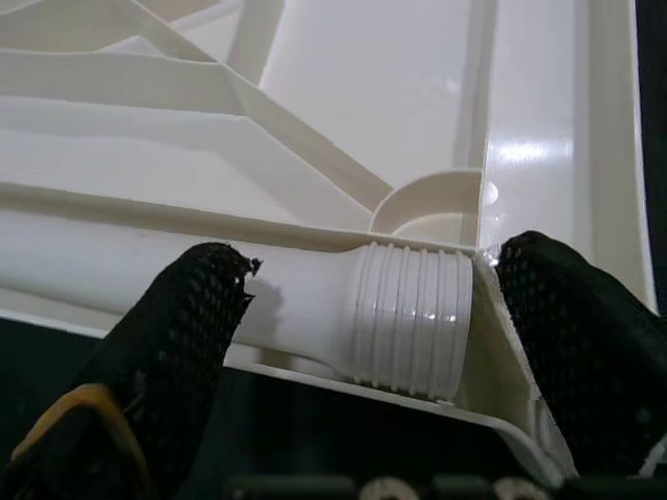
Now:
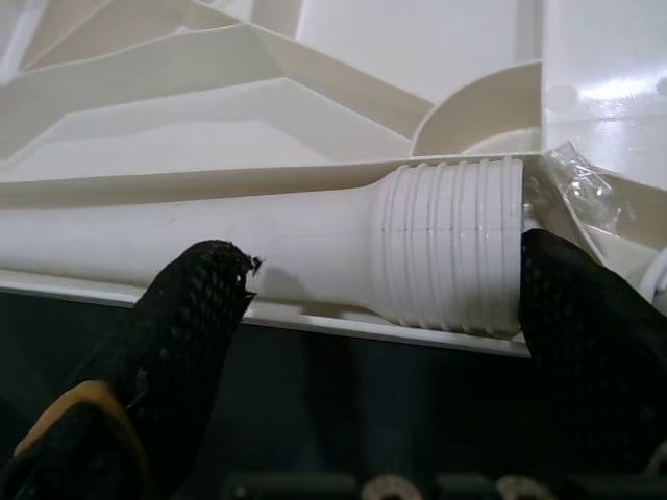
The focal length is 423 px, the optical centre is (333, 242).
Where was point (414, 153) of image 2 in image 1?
[374, 226]
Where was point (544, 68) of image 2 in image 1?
[483, 177]
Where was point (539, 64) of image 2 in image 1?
[479, 173]
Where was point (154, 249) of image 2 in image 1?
[108, 281]
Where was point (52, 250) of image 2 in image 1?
out of view
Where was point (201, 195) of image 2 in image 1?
[159, 228]
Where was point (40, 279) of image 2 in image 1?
out of view
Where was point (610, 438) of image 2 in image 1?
on the gripper
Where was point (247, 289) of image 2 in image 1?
on the gripper
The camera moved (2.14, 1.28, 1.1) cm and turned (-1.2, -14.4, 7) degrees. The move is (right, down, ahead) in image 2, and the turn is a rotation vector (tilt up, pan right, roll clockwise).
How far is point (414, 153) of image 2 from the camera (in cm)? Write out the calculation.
Match in image 1: (374, 226)
Lens distortion: small
Without the rotation = (374, 226) rotated by (1.2, 14.4, -7) degrees = (483, 204)
Parallax in x = 483 - 414 = 69 px
Pixels from centre = 483 - 333 = 150 px
Depth = (focal length * move right - pixels from centre * move ahead) / parallax = (423 * 2.14 - 150 * 1.1) / 69 = (905.22 - 165) / 69 = 740.22 / 69 = 10.7 cm
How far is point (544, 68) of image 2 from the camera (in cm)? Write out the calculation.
Match in image 1: (483, 177)
Lens distortion: small
Without the rotation = (483, 177) rotated by (1.2, 14.4, -7) degrees = (607, 131)
Parallax in x = 607 - 544 = 63 px
Pixels from centre = 607 - 333 = 274 px
Depth = (focal length * move right - pixels from centre * move ahead) / parallax = (423 * 2.14 - 274 * 1.1) / 63 = (905.22 - 301.4) / 63 = 603.82 / 63 = 9.6 cm
